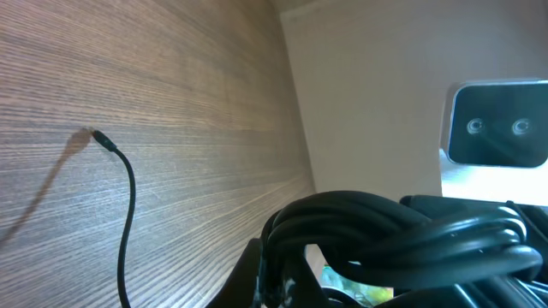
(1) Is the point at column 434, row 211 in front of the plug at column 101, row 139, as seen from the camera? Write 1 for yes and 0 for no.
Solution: 1
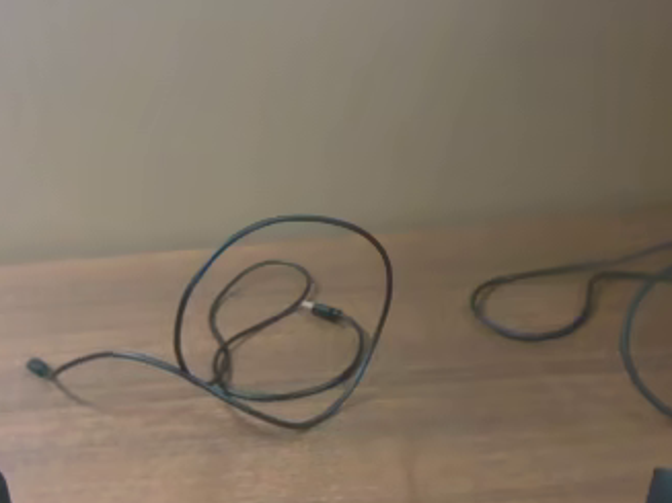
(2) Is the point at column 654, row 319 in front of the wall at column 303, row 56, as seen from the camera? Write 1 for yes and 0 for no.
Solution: 1
